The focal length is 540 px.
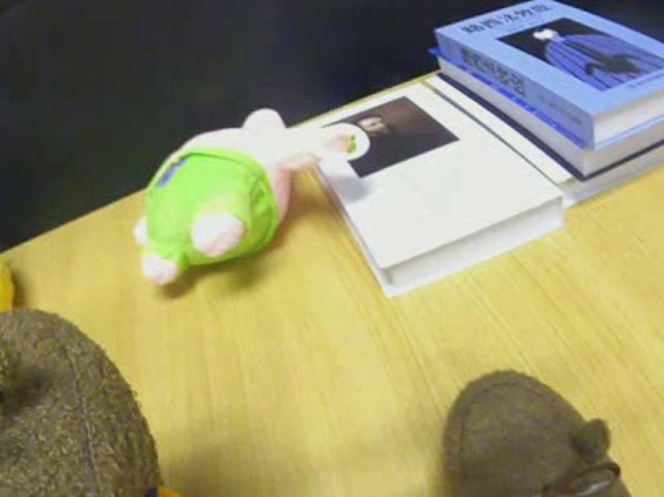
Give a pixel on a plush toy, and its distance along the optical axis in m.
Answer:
(217, 205), 0.411 m

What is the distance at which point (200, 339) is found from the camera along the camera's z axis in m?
0.432

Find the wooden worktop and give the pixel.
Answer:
[633,311]

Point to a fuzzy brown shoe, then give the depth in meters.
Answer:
(34, 444), 0.112 meters

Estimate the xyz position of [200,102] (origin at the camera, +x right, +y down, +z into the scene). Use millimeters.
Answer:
(-165, -226, 692)

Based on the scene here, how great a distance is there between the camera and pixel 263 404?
36.8 centimetres

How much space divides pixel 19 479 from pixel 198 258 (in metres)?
0.366

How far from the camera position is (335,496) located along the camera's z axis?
30.0 centimetres

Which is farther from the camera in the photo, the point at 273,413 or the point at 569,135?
the point at 569,135

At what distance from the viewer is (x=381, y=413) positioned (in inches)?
13.44

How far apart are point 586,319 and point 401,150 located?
0.246 meters

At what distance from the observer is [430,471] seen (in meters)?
0.299

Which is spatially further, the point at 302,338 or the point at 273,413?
the point at 302,338

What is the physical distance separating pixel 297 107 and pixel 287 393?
494 millimetres

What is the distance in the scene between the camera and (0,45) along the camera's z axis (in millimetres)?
560

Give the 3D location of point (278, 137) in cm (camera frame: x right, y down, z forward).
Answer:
(-4.2, -10.9, 46.0)

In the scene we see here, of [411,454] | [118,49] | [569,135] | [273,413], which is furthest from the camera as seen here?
[118,49]

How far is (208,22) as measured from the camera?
2.063ft

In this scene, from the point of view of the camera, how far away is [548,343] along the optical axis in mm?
349

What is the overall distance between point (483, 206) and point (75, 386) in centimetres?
35.2
